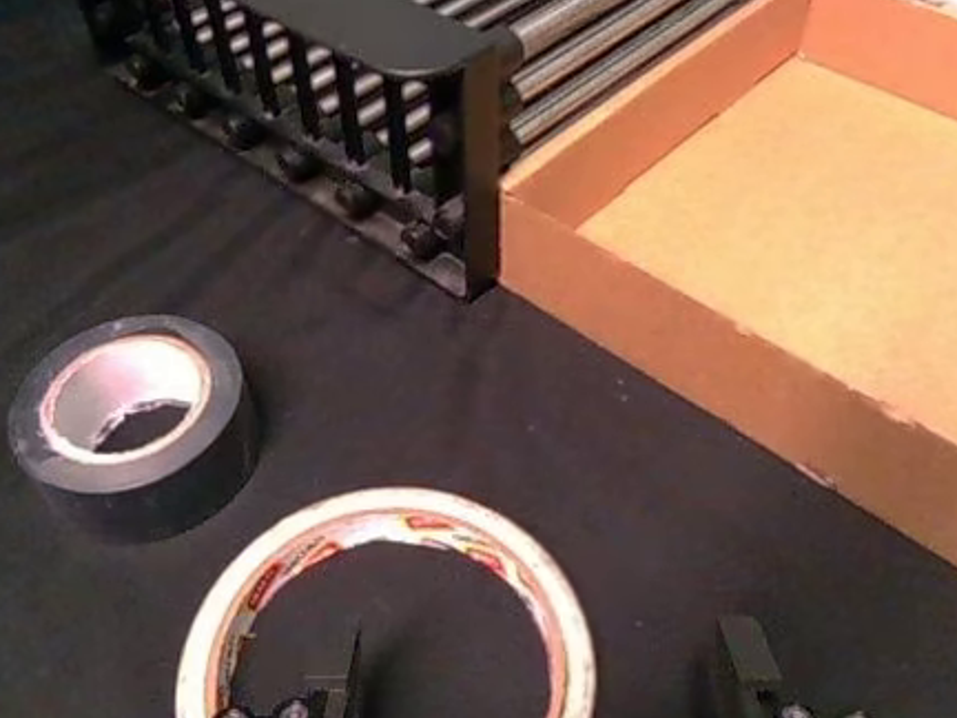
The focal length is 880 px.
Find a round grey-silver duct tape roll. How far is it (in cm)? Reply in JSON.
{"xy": [131, 424], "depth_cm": 25.1}
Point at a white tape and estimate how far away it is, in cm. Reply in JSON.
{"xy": [410, 517], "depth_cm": 22.6}
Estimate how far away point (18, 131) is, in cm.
34.6
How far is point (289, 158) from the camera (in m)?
0.311
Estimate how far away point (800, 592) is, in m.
0.218
